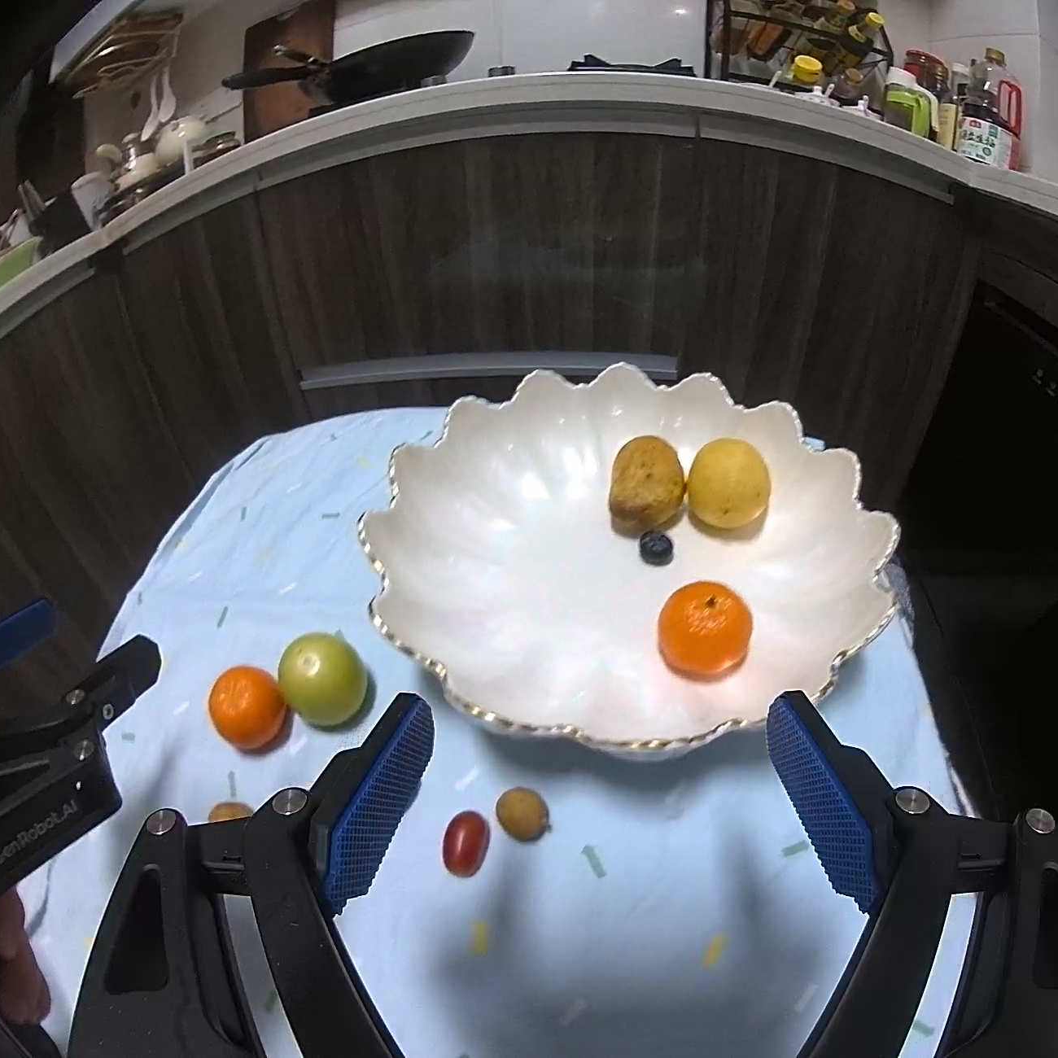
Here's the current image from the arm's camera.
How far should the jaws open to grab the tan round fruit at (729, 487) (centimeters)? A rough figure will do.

5 cm

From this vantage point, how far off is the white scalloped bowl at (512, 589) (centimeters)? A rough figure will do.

29 cm

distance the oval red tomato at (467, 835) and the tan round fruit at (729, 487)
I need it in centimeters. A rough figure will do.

23 cm

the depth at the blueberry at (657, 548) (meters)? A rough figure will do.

0.29 m

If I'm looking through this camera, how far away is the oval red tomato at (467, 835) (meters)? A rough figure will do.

0.18 m

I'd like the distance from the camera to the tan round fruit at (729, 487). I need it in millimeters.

288 mm

